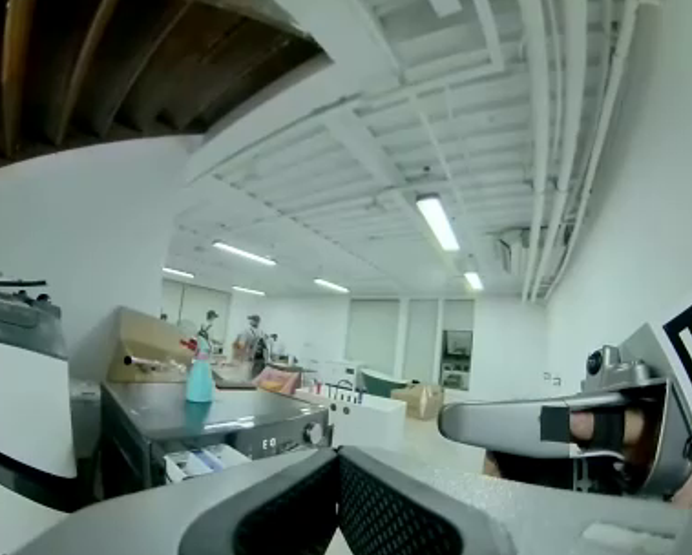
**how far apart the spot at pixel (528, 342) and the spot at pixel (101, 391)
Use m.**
roughly 5.63 m

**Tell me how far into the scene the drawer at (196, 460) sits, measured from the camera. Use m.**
roughly 0.47 m

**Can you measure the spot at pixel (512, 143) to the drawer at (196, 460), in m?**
roughly 2.54 m

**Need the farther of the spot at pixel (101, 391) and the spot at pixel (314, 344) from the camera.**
the spot at pixel (314, 344)

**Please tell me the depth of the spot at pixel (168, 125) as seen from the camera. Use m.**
roughly 1.67 m

